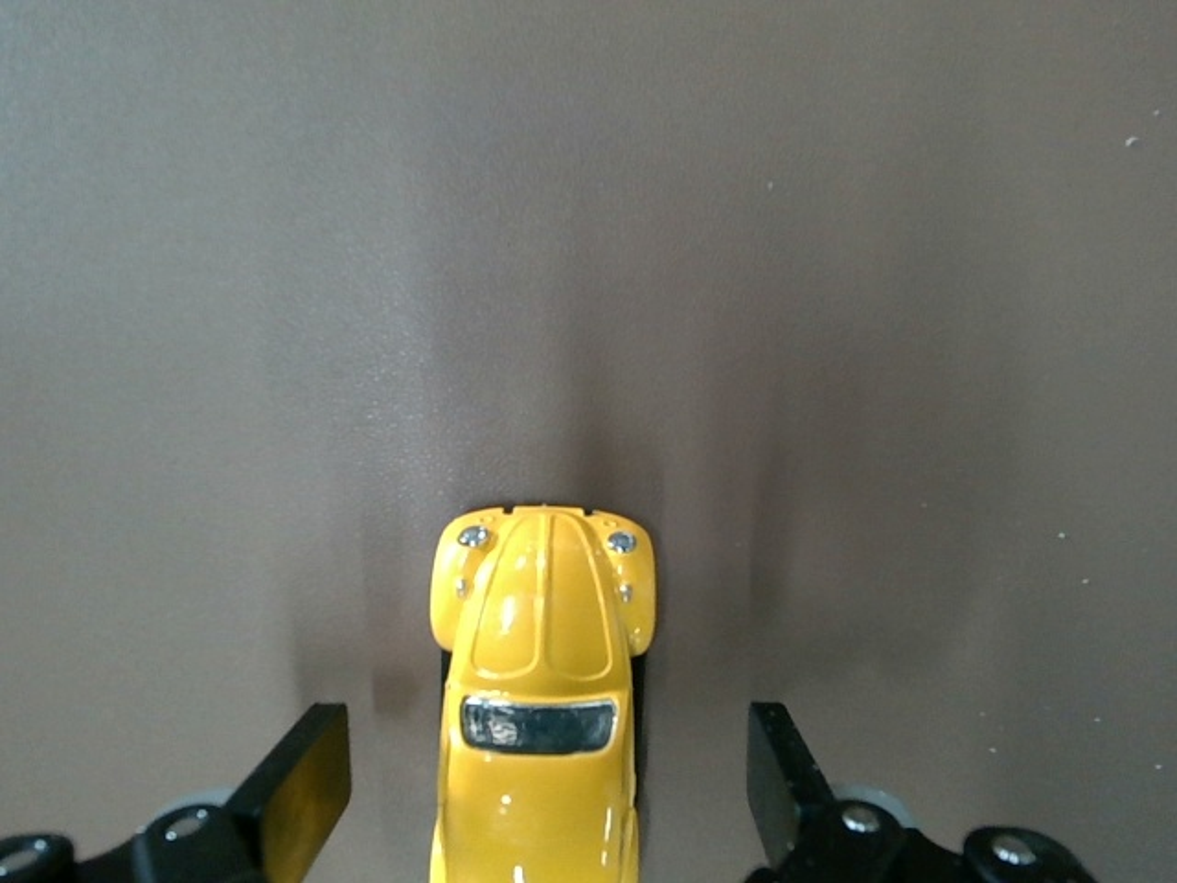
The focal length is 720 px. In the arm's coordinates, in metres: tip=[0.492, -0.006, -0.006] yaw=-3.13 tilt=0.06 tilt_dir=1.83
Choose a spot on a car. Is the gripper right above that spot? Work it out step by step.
Car: at (537, 698)
Spot straight below the gripper: (549, 719)
Error right in the picture: about -0.001 m
Error up in the picture: about 0.019 m
Picture right, in the arm's axes = (cos(yaw), sin(yaw)) = (cos(-3.13), sin(-3.13)) = (-1.000, -0.012)
Picture up, in the arm's axes = (-sin(yaw), cos(yaw)) = (0.012, -1.000)
Move = error right * picture right + error up * picture up = -0.001 * (-1.000, -0.012) + 0.019 * (0.012, -1.000) = (0.001, -0.019) m
New position = tip + move = (0.492, -0.006) + (0.001, -0.019) = (0.493, -0.025) m
Distance to move = sqrt(0.001^2 + (-0.019)^2) = 0.019 m
Lined up (within 0.02 m)? 0.019 < 0.02, so yes
